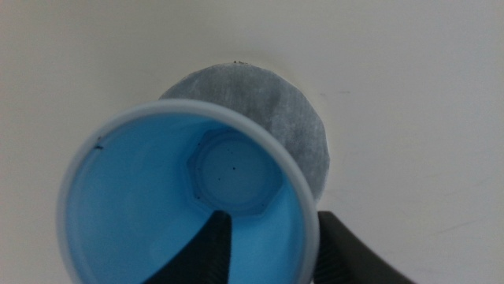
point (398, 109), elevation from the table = 0.000m.
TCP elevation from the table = 0.054m.
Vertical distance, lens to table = 0.167m.
